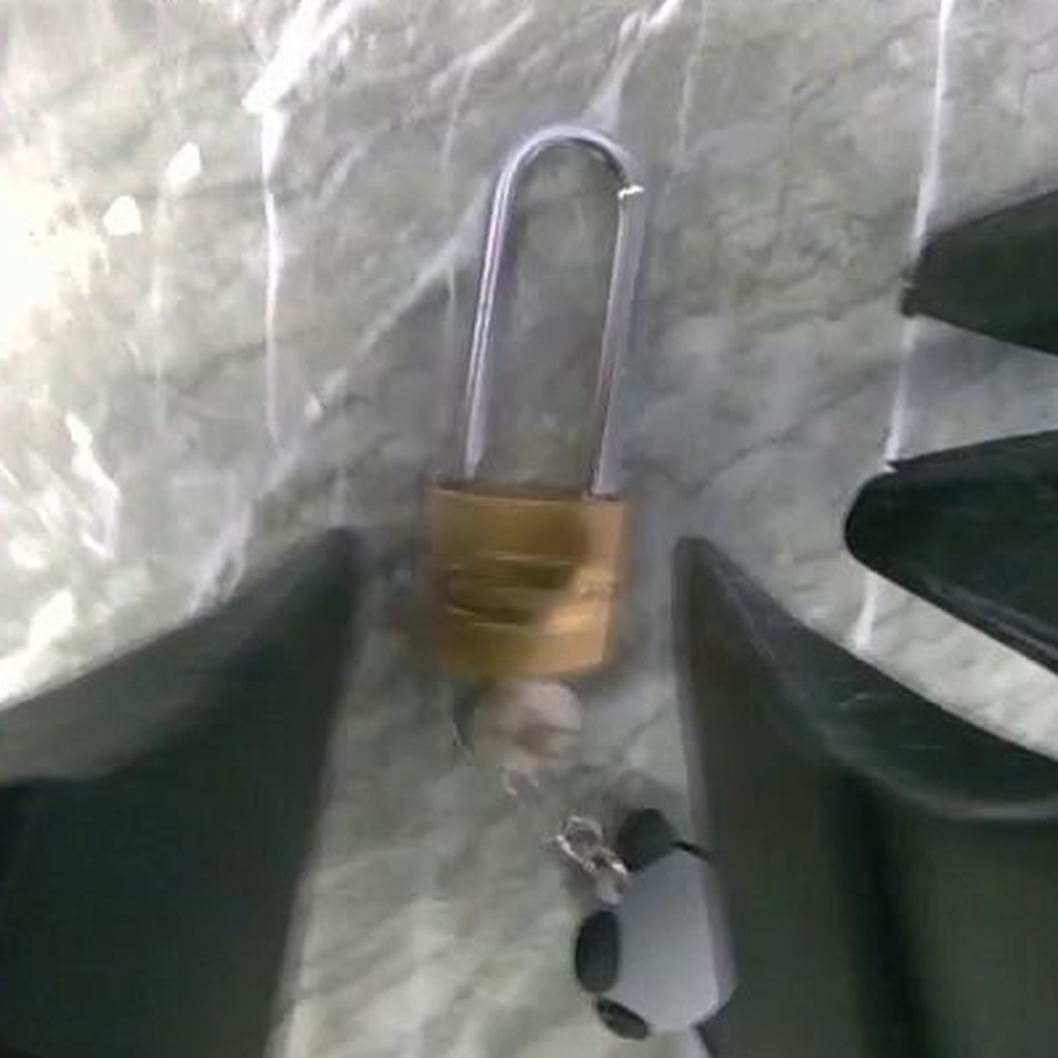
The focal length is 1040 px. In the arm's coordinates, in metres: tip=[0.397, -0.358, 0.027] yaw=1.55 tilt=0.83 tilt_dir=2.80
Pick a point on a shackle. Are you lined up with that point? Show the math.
Shackle: at (568, 133)
Where the gripper would land, going straight down: (510, 553)
Gap right in the image ≈ 0.010 m
Gap up in the image ≈ 0.061 m
Image right, in the arm's axes = (cos(yaw), sin(yaw)) = (cos(1.55), sin(1.55)) = (0.021, 1.000)
Image up, in the arm's axes = (-sin(yaw), cos(yaw)) = (-1.000, 0.021)
Move = gap right · image right + gap up · image up = 0.010 · (0.021, 1.000) + 0.061 · (-1.000, 0.021) = (-0.061, 0.011) m
Goal = tip + move = (0.397, -0.358) + (-0.061, 0.011) = (0.336, -0.347) m
Distance to move = √((-0.061)² + 0.011²) = 0.062 m
Lined up (within 0.02 m)? 0.062 ≥ 0.02, so no
